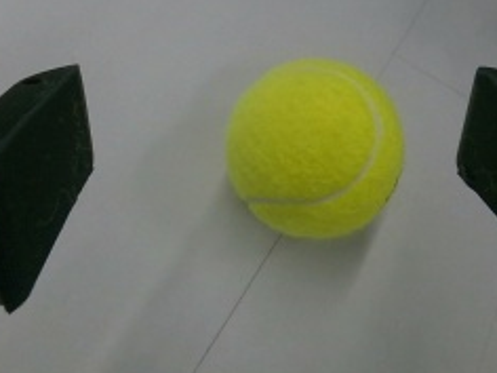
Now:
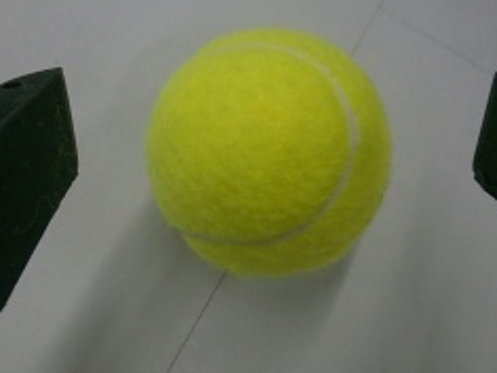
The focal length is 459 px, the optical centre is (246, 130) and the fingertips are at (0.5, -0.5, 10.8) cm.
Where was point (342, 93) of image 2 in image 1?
[371, 102]
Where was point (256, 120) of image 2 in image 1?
[313, 114]
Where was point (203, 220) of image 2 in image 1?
[273, 184]
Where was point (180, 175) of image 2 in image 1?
[257, 153]
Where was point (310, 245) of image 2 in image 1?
[347, 206]
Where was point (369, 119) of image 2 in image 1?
[389, 120]
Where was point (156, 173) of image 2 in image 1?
[238, 152]
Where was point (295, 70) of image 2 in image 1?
[340, 84]
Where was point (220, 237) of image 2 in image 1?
[284, 197]
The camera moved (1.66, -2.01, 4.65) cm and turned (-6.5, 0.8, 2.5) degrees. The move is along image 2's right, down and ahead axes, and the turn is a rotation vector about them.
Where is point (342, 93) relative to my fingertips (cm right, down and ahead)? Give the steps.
Match in image 1: (371, 102)
Lens distortion: small
Without the rotation = (371, 102) rotated by (6.5, -0.8, -2.5) degrees = (363, 44)
Disparity in y = 44 - 93 = -49 px
Pixels from centre = 44 - 130 = -86 px
Depth = (focal length × move down - pixels from centre × move ahead) / disparity = (459 × (-2.01) - (-86) × 4.65) / (-49) = (-922.59 - (-399.9)) / (-49) = -522.69 / (-49) = 10.7 cm
Right of the camera = (x - centre x) × depth / focal length = (342 - 246) × 10.7 / 459 = 2.2 cm
Down from the camera = (y - centre y) × depth / focal length = (93 - 130) × 10.7 / 459 = -0.9 cm
From the fingertips = (right, down, depth) - fingertips = (2.2, -0.9, 10.7) - (0.5, -0.5, 10.8) = (1.7, -0.4, -0.1) cm
Between the fingers? yes
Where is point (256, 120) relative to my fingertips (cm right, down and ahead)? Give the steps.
Match in image 1: (313, 114)
Lens distortion: small
Without the rotation = (313, 114) rotated by (6.5, -0.8, -2.5) degrees = (305, 59)
Disparity in y = 59 - 120 = -61 px
Pixels from centre = 59 - 130 = -71 px
Depth = (focal length × move down - pixels from centre × move ahead) / disparity = (459 × (-2.01) - (-71) × 4.65) / (-61) = (-922.59 - (-330.15)) / (-61) = -592.44 / (-61) = 9.7 cm
Right of the camera = (x - centre x) × depth / focal length = (256 - 246) × 9.7 / 459 = 0.2 cm
Down from the camera = (y - centre y) × depth / focal length = (120 - 130) × 9.7 / 459 = -0.2 cm
From the fingertips = (right, down, depth) - fingertips = (0.2, -0.2, 9.7) - (0.5, -0.5, 10.8) = (-0.3, 0.3, -1.1) cm
Between the fingers? yes
